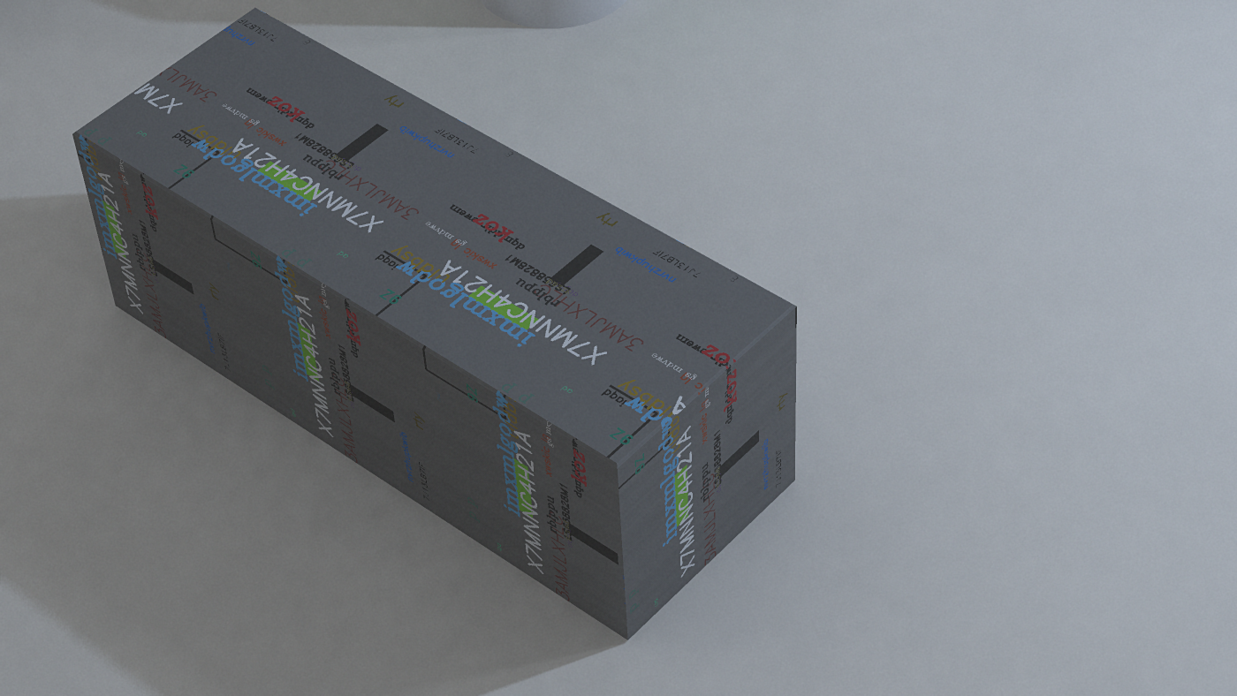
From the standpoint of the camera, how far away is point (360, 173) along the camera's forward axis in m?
0.744

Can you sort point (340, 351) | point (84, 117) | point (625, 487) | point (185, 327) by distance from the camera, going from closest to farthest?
1. point (625, 487)
2. point (340, 351)
3. point (185, 327)
4. point (84, 117)

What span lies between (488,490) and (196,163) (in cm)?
12.9

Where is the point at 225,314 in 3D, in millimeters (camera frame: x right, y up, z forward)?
(-114, 10, 764)

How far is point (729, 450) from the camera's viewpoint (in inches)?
27.94

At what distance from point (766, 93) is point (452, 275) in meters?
0.195

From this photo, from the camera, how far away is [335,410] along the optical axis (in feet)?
2.469

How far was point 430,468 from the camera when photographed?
2.407 feet

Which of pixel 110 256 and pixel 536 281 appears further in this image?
pixel 110 256

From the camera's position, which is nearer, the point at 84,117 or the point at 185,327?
the point at 185,327

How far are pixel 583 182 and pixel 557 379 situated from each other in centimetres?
17.1

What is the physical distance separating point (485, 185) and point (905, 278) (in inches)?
5.74

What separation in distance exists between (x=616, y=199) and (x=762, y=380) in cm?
15.0

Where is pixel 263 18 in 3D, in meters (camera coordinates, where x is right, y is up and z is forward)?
(-0.107, 0.100, 0.795)

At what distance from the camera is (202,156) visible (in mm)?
752

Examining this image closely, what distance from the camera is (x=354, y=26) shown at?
90.6cm

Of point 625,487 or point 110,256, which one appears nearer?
point 625,487

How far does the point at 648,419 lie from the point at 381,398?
0.092m

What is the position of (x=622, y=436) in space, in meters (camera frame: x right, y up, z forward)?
(0.001, -0.023, 0.670)

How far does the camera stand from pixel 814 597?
72.3 centimetres

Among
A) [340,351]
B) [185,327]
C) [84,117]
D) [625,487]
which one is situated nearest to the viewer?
[625,487]

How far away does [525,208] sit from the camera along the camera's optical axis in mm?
731

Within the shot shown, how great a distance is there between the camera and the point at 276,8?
3.000 feet
